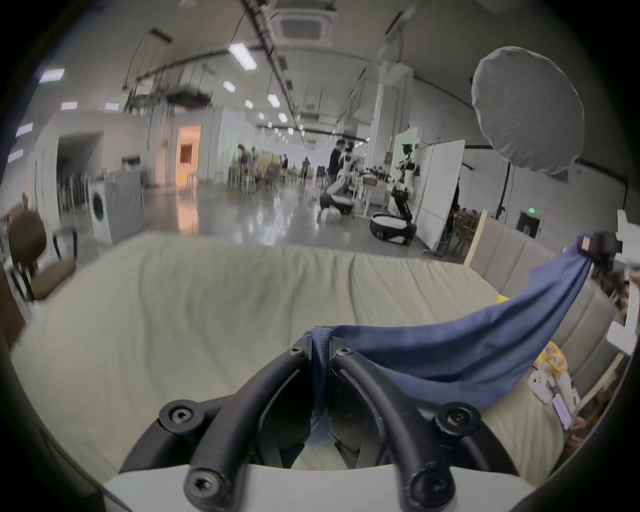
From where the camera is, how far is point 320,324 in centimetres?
44.0

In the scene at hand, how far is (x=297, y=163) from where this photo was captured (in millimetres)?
6343

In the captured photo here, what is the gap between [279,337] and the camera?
1.253ft

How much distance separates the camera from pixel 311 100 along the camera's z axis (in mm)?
5490

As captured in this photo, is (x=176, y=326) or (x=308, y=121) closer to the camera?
(x=176, y=326)

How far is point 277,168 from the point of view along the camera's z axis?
5697mm

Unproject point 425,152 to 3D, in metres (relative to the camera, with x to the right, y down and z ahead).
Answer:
(2.026, -2.022, 2.960)

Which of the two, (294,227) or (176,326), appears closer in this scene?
(176,326)

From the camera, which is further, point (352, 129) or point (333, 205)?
point (352, 129)

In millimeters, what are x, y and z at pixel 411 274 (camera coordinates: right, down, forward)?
(399, 78, 770)

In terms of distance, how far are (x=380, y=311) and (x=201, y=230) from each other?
249.3 cm

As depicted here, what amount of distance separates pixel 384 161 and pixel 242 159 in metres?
4.290

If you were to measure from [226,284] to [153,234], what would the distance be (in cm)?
66.7

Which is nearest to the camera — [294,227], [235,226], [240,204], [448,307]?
[448,307]

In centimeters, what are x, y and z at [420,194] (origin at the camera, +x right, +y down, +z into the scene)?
(186.8, -117.6, 312.9)

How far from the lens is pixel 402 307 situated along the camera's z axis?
551mm

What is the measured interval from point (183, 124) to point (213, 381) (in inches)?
307.75

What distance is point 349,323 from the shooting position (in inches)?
18.04

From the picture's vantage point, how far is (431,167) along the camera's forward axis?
274.3cm

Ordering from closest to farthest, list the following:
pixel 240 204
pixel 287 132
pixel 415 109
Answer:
1. pixel 240 204
2. pixel 415 109
3. pixel 287 132

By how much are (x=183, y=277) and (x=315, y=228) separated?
242.2 cm

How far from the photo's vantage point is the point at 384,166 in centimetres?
505.0

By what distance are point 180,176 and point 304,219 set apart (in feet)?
18.139
